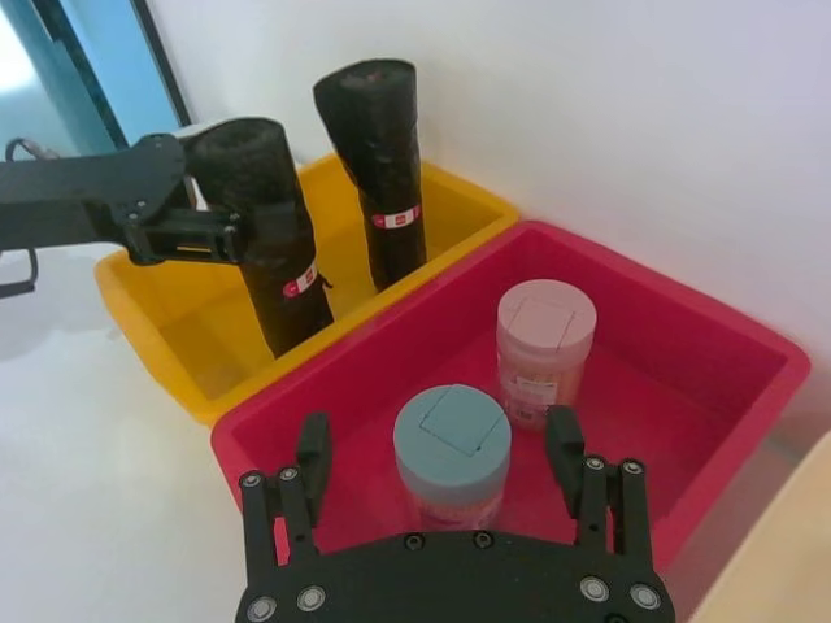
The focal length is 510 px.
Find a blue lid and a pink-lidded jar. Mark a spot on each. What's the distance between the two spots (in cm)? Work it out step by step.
Blue lid: at (451, 438), depth ≈ 20.8 cm
Pink-lidded jar: at (547, 323), depth ≈ 25.1 cm
Offset across the image ≈ 6.8 cm
Depth offset = 25.1 − 20.8 = 4.3 cm
Straight-line distance = √(offset across the image² + depth offset²) = √(6.8² + 4.3²) = 8.0 cm
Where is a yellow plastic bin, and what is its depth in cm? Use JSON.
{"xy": [186, 317], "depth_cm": 39.2}
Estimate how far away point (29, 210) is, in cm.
22.3
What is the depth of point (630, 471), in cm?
14.5
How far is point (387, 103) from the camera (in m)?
0.28
